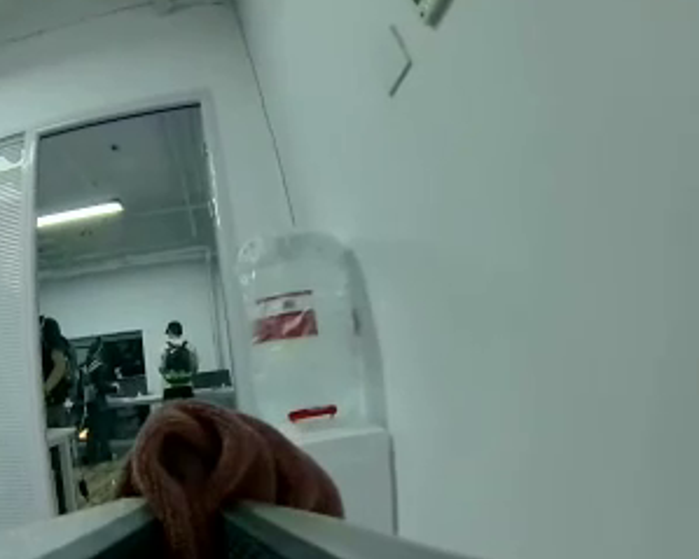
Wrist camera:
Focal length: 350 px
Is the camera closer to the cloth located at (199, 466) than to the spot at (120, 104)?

yes

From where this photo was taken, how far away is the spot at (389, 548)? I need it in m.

0.070 m

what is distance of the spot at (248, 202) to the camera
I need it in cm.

145.5 cm

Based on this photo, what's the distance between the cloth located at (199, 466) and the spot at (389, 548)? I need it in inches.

2.1 in

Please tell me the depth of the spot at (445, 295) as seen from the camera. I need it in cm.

58.1 cm

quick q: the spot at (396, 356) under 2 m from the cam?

yes

